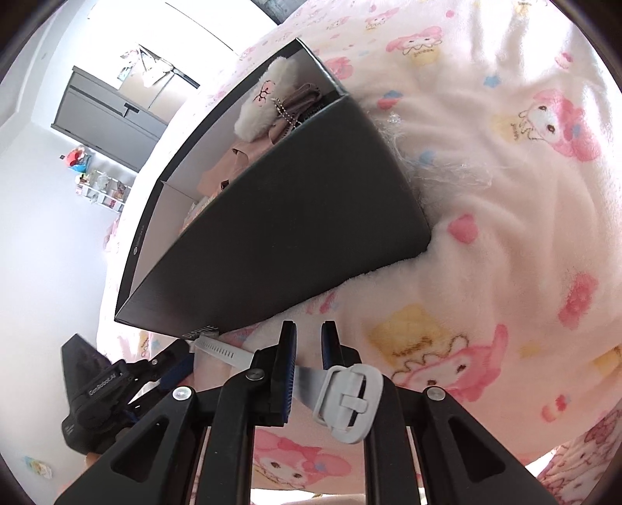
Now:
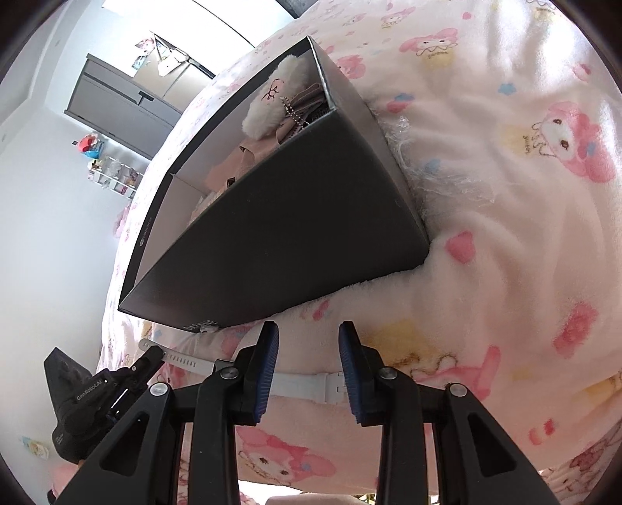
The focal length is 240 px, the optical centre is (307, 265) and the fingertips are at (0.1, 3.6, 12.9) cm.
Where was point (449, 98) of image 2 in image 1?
[437, 93]
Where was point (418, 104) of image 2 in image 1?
[408, 100]
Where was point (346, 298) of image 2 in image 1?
[352, 289]
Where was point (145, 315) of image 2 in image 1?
[143, 324]
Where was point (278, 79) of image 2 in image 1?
[269, 81]
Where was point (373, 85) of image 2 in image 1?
[362, 84]
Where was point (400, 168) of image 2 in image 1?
[398, 159]
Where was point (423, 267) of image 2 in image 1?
[427, 252]
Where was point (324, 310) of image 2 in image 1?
[331, 302]
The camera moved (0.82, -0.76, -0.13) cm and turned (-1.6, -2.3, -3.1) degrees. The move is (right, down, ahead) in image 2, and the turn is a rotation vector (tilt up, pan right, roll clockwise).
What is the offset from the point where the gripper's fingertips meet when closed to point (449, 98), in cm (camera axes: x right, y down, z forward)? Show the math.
In image 1: (437, 93)
Lens distortion: too large to triangulate
Depth by eye ~ 14.2 cm
Right of the camera ~ 12.2 cm
Down from the camera ~ -14.5 cm
From the fingertips = (right, down, depth) - fingertips = (12.2, -14.5, 14.2) - (0.1, 3.6, 12.9) = (12.1, -18.1, 1.3) cm
If I closed now, would that point be between the fingertips? no
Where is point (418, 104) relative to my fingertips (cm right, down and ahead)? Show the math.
In image 1: (408, 100)
Lens distortion: large, but it mostly cancels out here
Corrected for the turn = (408, 100) rotated by (1.6, 2.3, 3.1) degrees = (431, 93)
Disparity in x = 431 - 418 = 13 px
Pixels from centre = 431 - 307 = 124 px
Depth = (focal length * move right - pixels from centre * move ahead) / disparity = (240 * 0.82 - 124 * (-0.13)) / 13 = (196.8 - (-16.12)) / 13 = 212.92 / 13 = 16.4 cm
Right of the camera ~ 10.1 cm
Down from the camera ~ -14.6 cm
From the fingertips = (right, down, depth) - fingertips = (10.1, -14.6, 16.4) - (0.1, 3.6, 12.9) = (10.0, -18.2, 3.5) cm
If I closed now, would that point be between the fingertips? no
